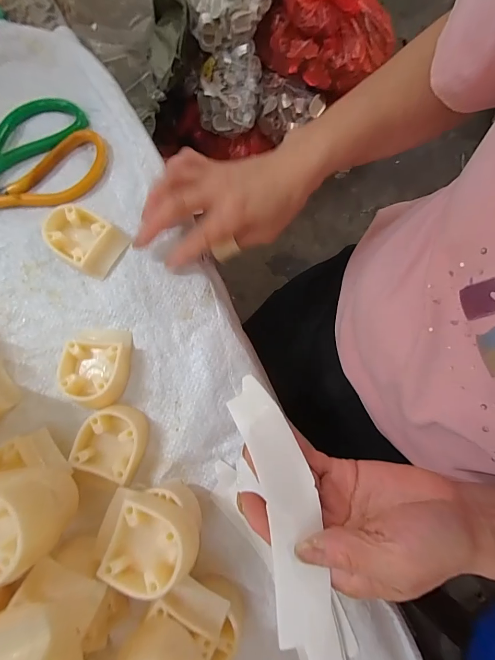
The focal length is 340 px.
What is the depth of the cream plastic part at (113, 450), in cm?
25.7
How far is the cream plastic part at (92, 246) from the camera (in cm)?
28.8
